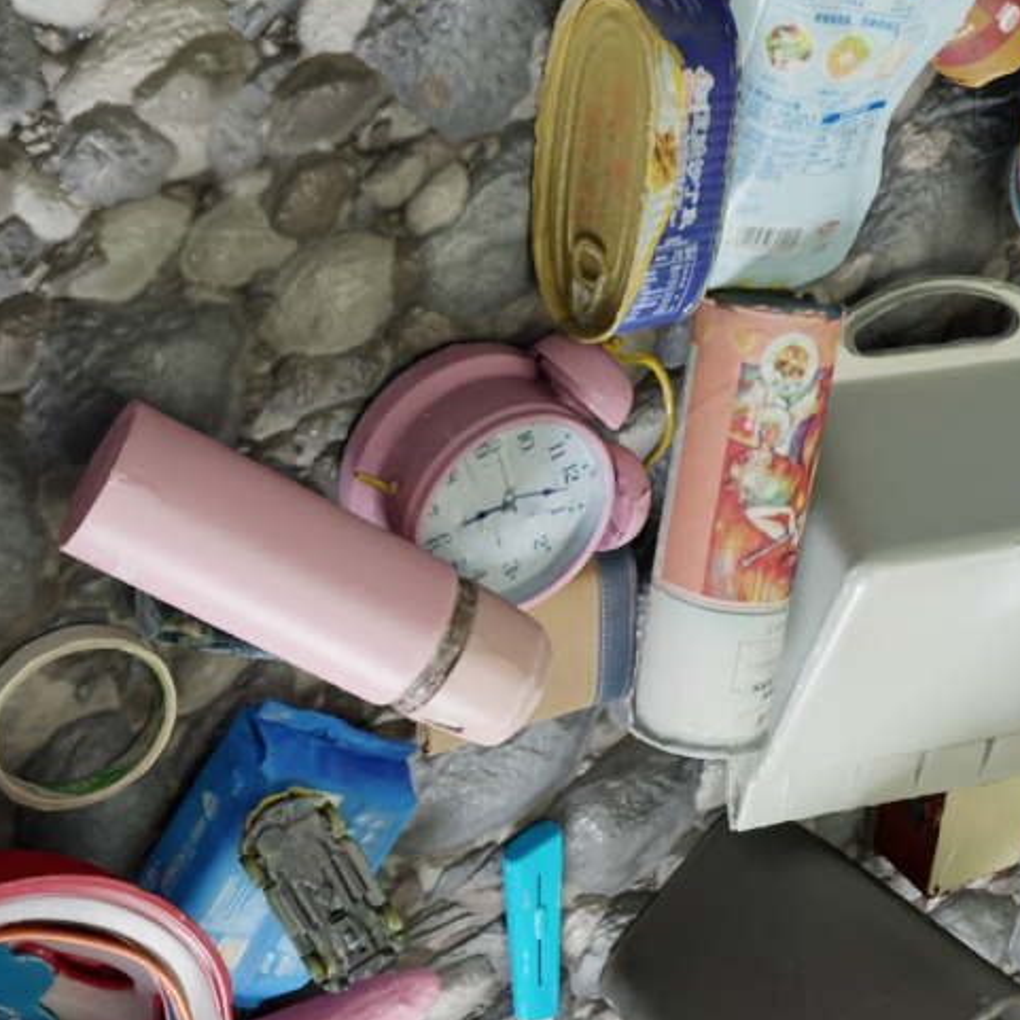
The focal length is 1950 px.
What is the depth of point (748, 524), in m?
0.875
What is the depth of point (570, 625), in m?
0.916
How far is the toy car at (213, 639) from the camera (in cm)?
82.3
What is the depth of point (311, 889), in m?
0.848
